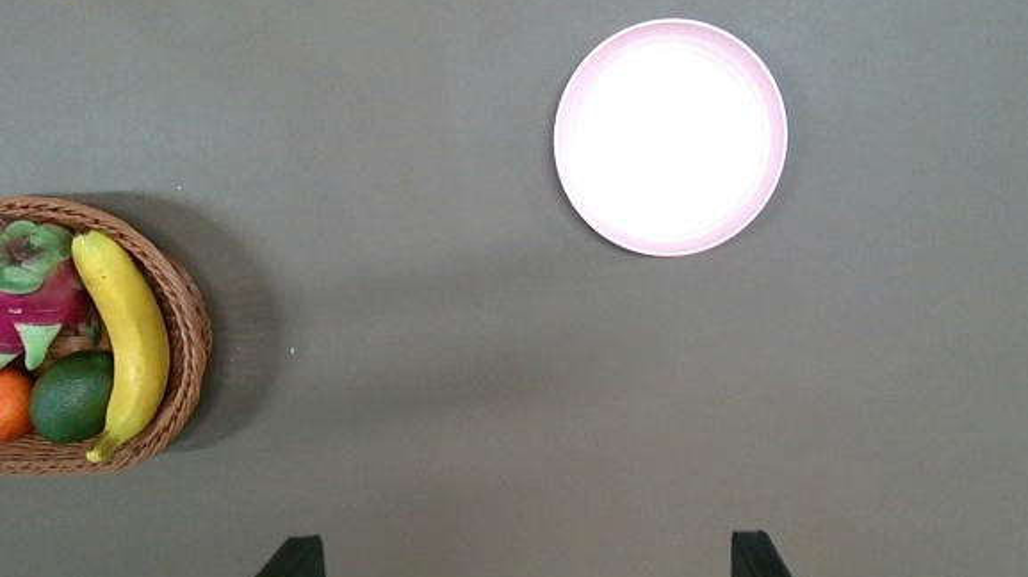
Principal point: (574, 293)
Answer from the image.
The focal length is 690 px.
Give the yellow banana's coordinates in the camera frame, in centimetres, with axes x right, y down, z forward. (-37.4, -1.0, 55.4)
